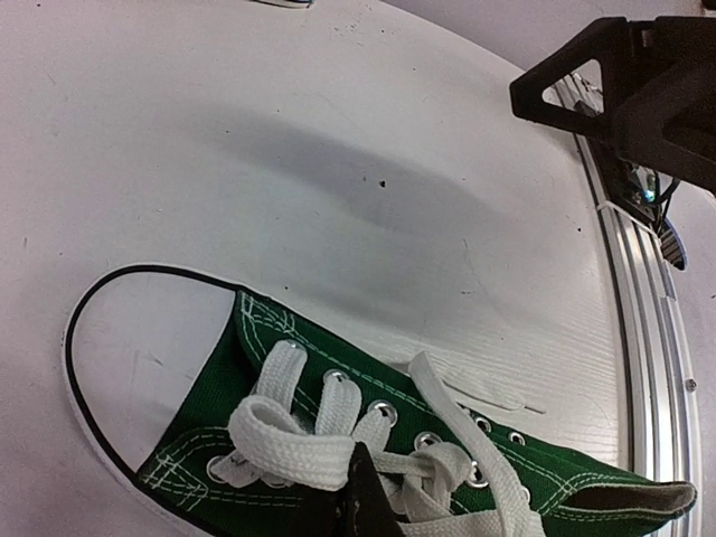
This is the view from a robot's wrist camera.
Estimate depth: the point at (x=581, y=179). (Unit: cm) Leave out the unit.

33.3

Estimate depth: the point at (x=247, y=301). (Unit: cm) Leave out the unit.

12.3

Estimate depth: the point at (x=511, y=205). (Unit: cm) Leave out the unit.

26.5

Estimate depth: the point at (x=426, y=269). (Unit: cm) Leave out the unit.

20.8

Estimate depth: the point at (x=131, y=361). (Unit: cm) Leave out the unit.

10.1

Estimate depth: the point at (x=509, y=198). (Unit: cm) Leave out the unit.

26.9

